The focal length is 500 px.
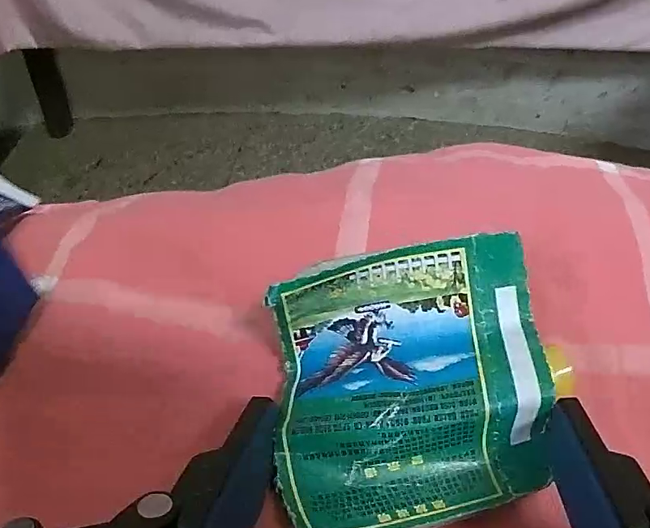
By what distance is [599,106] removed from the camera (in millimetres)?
901

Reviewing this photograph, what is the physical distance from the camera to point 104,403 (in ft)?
0.391

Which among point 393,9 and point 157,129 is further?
point 157,129

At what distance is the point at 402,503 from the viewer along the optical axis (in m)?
0.097

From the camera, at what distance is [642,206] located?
0.540 ft

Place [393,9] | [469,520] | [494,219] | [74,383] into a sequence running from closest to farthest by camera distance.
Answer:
1. [469,520]
2. [74,383]
3. [494,219]
4. [393,9]

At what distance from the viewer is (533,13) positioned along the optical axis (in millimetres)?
707

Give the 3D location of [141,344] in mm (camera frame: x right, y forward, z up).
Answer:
(-52, 132, -22)

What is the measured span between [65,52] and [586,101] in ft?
3.708

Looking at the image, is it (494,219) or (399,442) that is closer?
(399,442)

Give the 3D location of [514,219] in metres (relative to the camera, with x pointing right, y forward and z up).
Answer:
(0.065, 0.162, 0.016)

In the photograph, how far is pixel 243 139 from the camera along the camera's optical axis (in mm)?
1004

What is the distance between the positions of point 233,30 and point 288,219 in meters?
0.748

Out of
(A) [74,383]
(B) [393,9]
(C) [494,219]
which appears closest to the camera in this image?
(A) [74,383]

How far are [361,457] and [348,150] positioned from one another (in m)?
0.909

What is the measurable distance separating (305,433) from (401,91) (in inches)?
37.59

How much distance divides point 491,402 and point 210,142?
3.242 ft

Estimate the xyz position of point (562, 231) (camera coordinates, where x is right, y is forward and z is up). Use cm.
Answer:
(8.1, 15.8, 1.2)

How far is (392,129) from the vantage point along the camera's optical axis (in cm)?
100.6

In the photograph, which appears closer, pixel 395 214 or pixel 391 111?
pixel 395 214

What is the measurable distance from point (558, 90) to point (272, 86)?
1.933ft

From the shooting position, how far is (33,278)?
148 mm

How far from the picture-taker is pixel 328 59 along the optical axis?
925 mm
